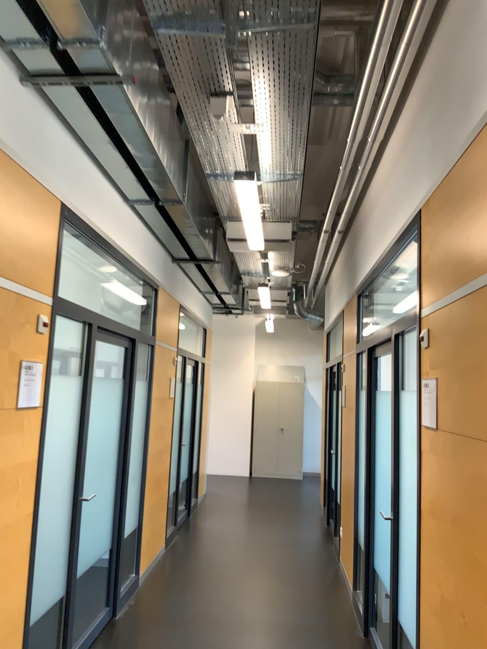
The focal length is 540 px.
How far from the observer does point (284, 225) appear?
477 cm

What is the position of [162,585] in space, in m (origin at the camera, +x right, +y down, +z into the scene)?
(-0.67, 2.26, 4.56)

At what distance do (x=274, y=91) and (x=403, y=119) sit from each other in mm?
771

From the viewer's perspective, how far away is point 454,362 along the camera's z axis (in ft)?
6.77

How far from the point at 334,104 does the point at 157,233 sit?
5.79 feet

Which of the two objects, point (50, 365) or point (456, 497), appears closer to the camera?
point (456, 497)

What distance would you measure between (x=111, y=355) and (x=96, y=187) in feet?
3.84

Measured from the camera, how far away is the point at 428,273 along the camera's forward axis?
228cm

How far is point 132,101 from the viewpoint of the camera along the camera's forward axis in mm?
2514

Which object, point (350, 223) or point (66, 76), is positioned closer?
point (66, 76)

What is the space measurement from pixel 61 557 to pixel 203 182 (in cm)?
276

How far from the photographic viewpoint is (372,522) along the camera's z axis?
3885 millimetres

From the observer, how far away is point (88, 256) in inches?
129

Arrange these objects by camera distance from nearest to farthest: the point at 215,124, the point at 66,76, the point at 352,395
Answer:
1. the point at 66,76
2. the point at 215,124
3. the point at 352,395

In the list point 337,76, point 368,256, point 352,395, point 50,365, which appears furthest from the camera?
point 352,395

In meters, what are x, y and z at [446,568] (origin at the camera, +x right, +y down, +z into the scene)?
(0.74, 0.91, 1.96)

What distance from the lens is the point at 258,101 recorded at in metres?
2.88

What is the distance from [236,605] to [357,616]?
0.94 metres

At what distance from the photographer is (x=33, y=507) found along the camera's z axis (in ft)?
8.18

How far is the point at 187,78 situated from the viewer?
2.79 m

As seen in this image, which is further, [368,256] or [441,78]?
[368,256]

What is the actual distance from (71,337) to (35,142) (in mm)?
1068

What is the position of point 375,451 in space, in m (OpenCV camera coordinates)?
(0.95, 0.95, 3.86)
